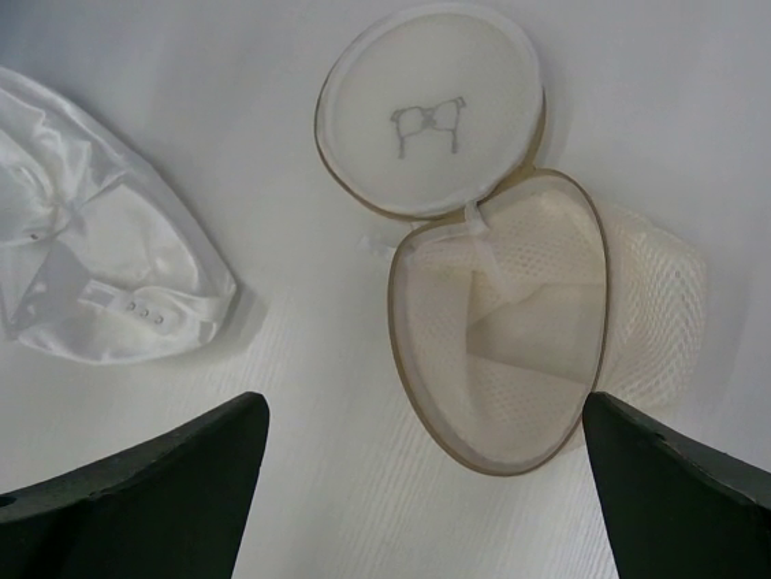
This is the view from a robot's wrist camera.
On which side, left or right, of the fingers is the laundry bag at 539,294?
right
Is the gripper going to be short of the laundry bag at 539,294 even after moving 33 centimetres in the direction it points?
No
